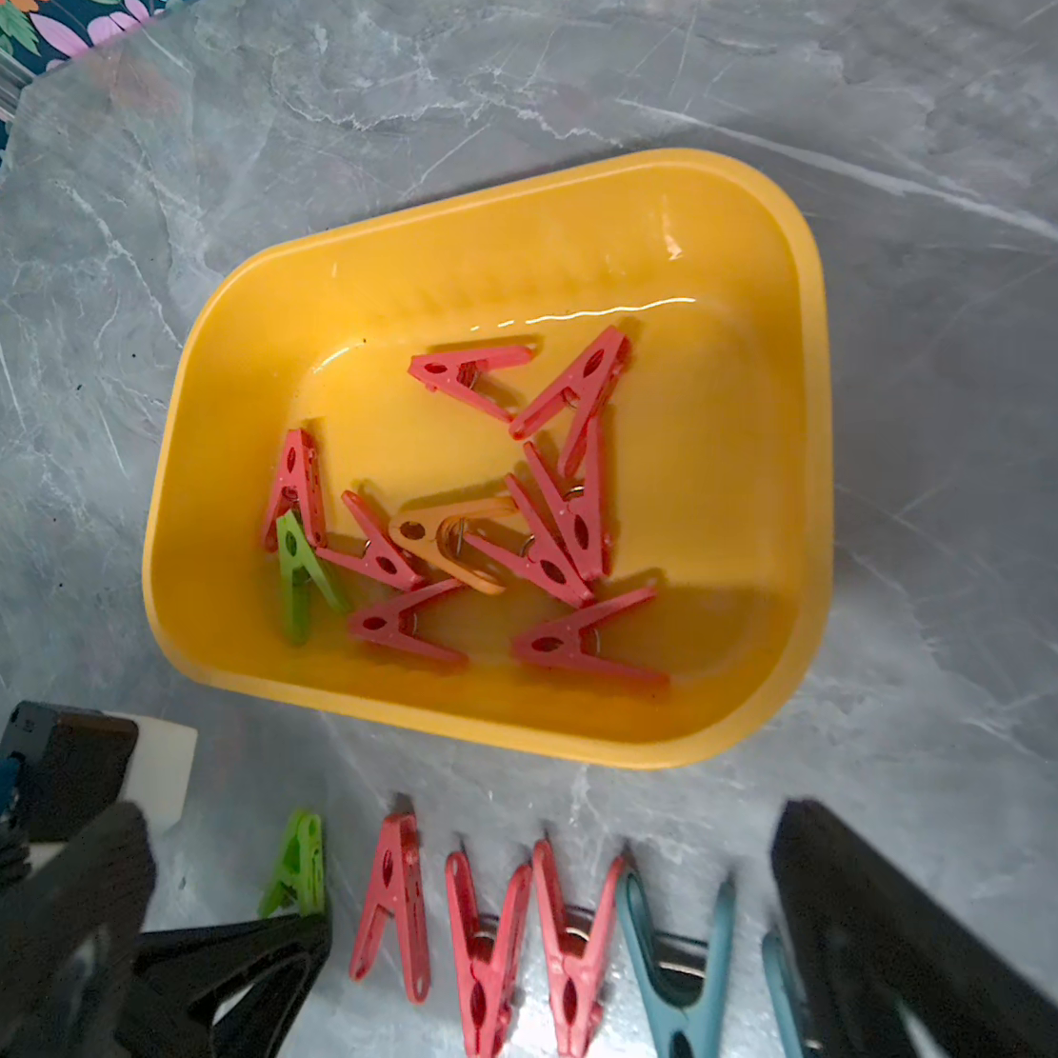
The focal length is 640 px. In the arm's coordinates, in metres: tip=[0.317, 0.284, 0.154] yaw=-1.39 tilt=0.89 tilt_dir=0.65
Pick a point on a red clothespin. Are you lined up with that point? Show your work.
Red clothespin: pixel (396, 897)
Where the gripper would land, going straight down: (601, 778)
Error right in the image ≈ -0.097 m
Error up in the image ≈ -0.050 m
Image right, in the arm's axes = (cos(yaw), sin(yaw)) = (cos(-1.39), sin(-1.39)) = (0.180, -0.984)
Image up, in the arm's axes = (-sin(yaw), cos(yaw)) = (0.984, 0.180)
Move = error right * image right + error up * image up = -0.097 * (0.180, -0.984) + (-0.050) * (0.984, 0.180) = (-0.067, 0.086) m
New position = tip + move = (0.317, 0.284) + (-0.067, 0.086) = (0.250, 0.370) m
Distance to move = sqrt((-0.067)^2 + 0.086^2) = 0.109 m
Lined up (within 0.02 m)? 0.109 >= 0.02, so no
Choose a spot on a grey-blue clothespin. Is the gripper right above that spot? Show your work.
Grey-blue clothespin: pixel (682, 1020)
Where the gripper would land, going straight down: (601, 778)
Error right in the image ≈ 0.003 m
Error up in the image ≈ -0.066 m
Image right, in the arm's axes = (cos(yaw), sin(yaw)) = (cos(-1.39), sin(-1.39)) = (0.180, -0.984)
Image up, in the arm's axes = (-sin(yaw), cos(yaw)) = (0.984, 0.180)
Move = error right * image right + error up * image up = 0.003 * (0.180, -0.984) + (-0.066) * (0.984, 0.180) = (-0.064, -0.015) m
New position = tip + move = (0.317, 0.284) + (-0.064, -0.015) = (0.253, 0.269) m
Distance to move = sqrt((-0.064)^2 + (-0.015)^2) = 0.066 m
Lined up (within 0.02 m)? 0.066 >= 0.02, so no
